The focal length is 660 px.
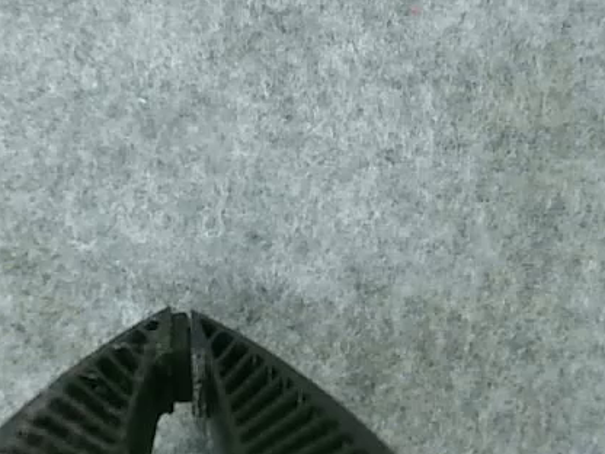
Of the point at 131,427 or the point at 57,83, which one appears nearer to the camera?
the point at 131,427

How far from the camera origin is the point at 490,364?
15.4 cm

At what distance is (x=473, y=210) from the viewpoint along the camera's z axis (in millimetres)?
156

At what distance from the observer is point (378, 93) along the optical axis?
0.154 m

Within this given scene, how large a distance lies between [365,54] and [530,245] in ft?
0.190

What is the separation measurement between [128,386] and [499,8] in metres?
0.120

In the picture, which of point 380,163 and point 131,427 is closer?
point 131,427

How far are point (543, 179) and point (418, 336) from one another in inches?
1.85

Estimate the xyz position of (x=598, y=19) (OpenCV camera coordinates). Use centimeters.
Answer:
(6.9, -4.9, 16.5)

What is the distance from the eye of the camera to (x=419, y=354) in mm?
151

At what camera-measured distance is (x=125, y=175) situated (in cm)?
14.2

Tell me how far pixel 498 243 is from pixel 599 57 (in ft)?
0.167

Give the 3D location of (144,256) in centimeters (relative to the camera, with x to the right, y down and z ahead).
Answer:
(-3.4, 0.7, 14.2)

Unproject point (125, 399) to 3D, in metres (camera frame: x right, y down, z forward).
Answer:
(-0.028, 0.027, 0.101)

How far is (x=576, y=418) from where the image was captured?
0.157m

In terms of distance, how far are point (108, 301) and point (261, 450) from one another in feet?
0.197

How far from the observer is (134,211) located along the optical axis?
0.142 metres

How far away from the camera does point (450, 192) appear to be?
0.155 m

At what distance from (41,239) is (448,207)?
0.091 m

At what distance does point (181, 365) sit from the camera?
0.119 metres

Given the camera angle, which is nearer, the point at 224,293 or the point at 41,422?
the point at 41,422
